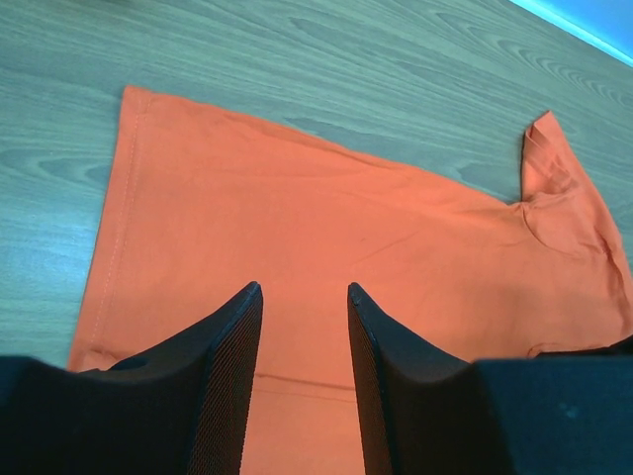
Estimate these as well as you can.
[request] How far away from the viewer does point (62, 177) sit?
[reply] 25.9 cm
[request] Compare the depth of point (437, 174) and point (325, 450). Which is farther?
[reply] Point (437, 174)
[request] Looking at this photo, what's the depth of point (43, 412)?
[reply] 3.7 cm
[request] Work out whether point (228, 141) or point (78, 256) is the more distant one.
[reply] Point (228, 141)
